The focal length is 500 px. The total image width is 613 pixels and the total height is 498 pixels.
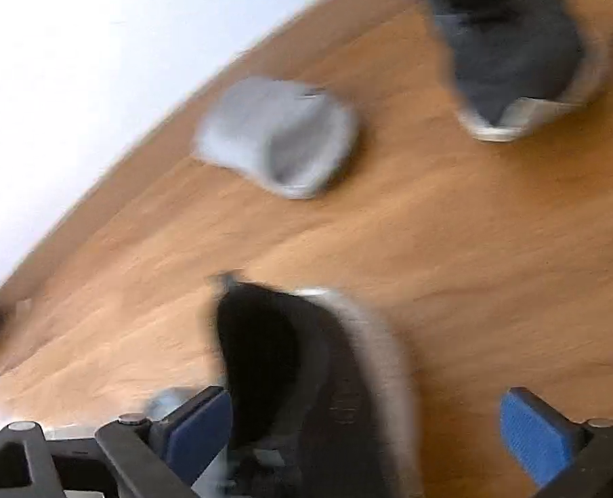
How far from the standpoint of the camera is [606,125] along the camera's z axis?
24.7 cm

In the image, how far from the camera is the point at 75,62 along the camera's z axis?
1.635 ft

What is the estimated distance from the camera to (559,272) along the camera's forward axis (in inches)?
9.09

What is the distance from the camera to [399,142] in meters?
0.34

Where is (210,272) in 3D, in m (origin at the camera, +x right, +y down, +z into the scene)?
(-0.080, 0.019, 0.418)

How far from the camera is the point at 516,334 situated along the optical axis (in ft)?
0.76

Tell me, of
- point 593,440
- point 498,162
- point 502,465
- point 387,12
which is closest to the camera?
point 593,440

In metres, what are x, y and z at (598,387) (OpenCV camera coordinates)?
(0.129, 0.060, 0.194)

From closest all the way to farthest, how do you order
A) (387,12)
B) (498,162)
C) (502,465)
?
(502,465), (498,162), (387,12)

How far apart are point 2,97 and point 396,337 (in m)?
0.55

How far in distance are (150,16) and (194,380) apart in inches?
13.87

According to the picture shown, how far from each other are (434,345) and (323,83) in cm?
27.6

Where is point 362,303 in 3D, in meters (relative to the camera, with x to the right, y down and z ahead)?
(0.034, 0.032, 0.302)

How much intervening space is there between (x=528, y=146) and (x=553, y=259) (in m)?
0.08

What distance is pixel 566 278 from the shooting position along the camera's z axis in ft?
0.75

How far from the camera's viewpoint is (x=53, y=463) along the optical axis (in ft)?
0.25

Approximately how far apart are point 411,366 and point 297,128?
20.4 cm

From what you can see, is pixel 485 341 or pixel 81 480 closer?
pixel 81 480

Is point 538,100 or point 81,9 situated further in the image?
point 81,9

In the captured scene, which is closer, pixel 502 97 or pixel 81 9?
pixel 502 97

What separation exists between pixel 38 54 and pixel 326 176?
0.38 meters

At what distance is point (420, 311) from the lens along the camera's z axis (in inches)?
10.84

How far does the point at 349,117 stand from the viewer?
1.259 feet
